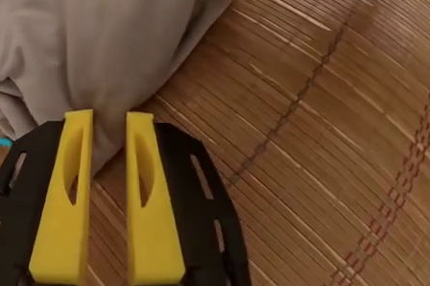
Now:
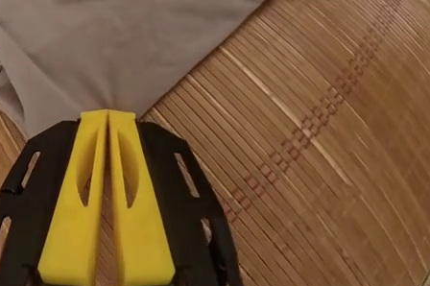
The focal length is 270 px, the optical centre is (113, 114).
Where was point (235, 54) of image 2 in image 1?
[344, 74]
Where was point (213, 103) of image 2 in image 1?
[337, 132]
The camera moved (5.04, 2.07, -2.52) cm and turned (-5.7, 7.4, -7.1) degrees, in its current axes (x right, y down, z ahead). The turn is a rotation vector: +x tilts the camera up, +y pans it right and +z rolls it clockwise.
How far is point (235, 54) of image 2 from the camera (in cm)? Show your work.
In image 1: (344, 74)
Lens distortion: too large to triangulate
Depth ≈ 18.3 cm
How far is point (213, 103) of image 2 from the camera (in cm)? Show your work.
In image 1: (337, 132)
Lens distortion: too large to triangulate
Depth ≈ 17.6 cm
